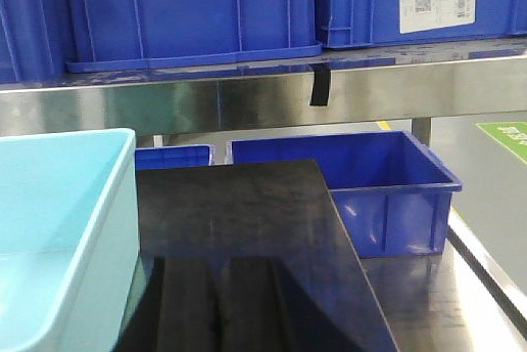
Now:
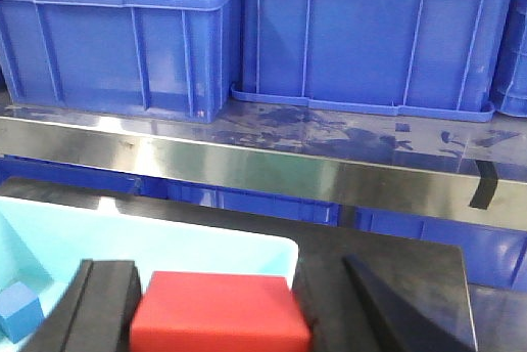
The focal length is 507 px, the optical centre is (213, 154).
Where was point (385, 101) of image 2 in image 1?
[223, 49]
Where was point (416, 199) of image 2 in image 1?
[260, 109]
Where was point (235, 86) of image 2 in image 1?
[71, 60]
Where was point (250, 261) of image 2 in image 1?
[85, 162]
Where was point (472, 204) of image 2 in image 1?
[312, 102]
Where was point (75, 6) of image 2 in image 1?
out of view
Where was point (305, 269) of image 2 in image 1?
on the gripper
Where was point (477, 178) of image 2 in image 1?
[311, 73]
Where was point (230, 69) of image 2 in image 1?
[59, 36]
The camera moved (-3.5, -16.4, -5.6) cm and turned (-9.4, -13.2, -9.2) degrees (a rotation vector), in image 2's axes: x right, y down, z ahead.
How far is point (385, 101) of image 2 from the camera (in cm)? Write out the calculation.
Match in image 1: (223, 49)
Lens distortion: small
Without the rotation = (223, 49) rotated by (9.4, 13.2, 9.2) degrees = (371, -34)
Parallax in y = -34 − 101 = -135 px
Pixels from centre = -34 − 154 = -188 px
Depth = (focal length × move down − pixels from centre × move ahead) ÷ parallax = (507 × (-16.4) − (-188) × (-5.6)) ÷ (-135) = (-8314.8 − 1052.8) ÷ (-135) = -9367.6 ÷ (-135) = 69.4 cm
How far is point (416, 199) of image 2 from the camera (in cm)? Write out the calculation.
Match in image 1: (260, 109)
Lens distortion: small
Without the rotation = (260, 109) rotated by (9.4, 13.2, 9.2) degrees = (400, 37)
Parallax in y = 37 − 199 = -162 px
Pixels from centre = 37 − 154 = -117 px
Depth = (focal length × move down − pixels from centre × move ahead) ÷ parallax = (507 × (-16.4) − (-117) × (-5.6)) ÷ (-162) = (-8314.8 − 655.2) ÷ (-162) = -8970 ÷ (-162) = 55.4 cm
